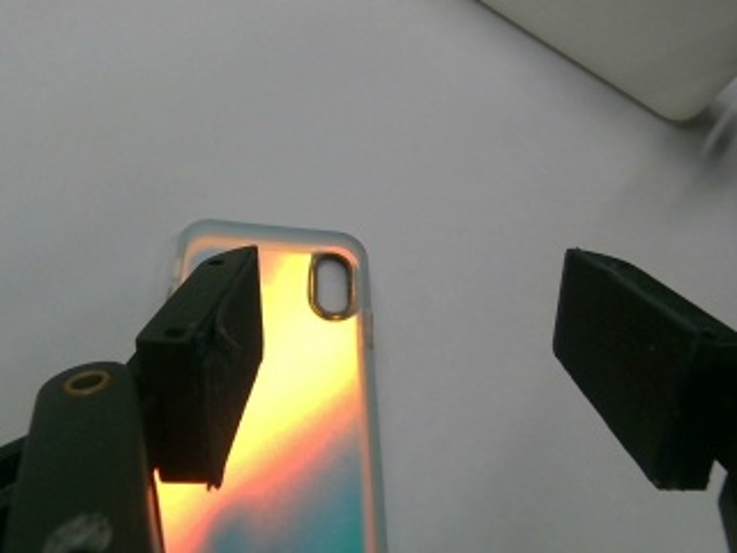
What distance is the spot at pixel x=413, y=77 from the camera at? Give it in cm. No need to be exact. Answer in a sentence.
The camera sees the spot at pixel x=413, y=77 at a depth of 31 cm.
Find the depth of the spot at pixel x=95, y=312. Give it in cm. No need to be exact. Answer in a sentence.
The z-distance from the camera to the spot at pixel x=95, y=312 is 17 cm.
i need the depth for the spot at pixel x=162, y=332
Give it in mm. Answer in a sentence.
Looking through the camera, the spot at pixel x=162, y=332 is about 73 mm away.
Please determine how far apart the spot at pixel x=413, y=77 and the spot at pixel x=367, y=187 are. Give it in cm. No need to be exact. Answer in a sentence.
The actual distance between the spot at pixel x=413, y=77 and the spot at pixel x=367, y=187 is close to 11 cm.
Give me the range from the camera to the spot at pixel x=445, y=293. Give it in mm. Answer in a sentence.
Relative to the camera, the spot at pixel x=445, y=293 sits at a depth of 218 mm.
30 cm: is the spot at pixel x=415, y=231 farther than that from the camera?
Nope.
